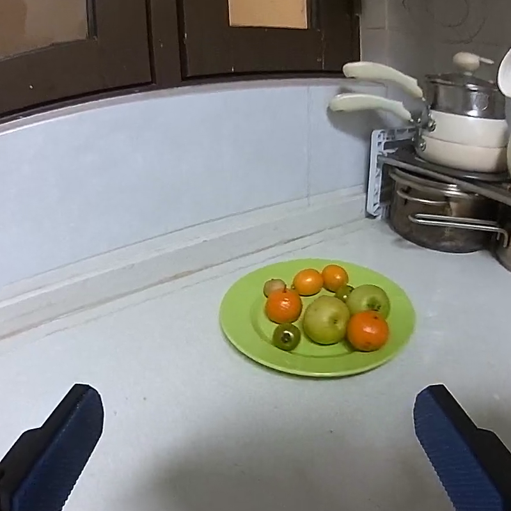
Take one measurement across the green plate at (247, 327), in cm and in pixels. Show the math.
True size ~ 21.7 cm
Edges: (220, 317), (414, 317)
Apparent size = 414 - 220 = 194 px
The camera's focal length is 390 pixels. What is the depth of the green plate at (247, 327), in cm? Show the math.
Distance from the camera = focal length * true size / apparent size = 390 * 21.7 / 194 = 43.6 cm
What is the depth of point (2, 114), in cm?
39.2
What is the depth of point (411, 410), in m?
0.325
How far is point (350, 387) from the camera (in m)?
0.357
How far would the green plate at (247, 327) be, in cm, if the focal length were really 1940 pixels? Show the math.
Distance from the camera = focal length * true size / apparent size = 1940 * 21.7 / 194 = 217.0 cm
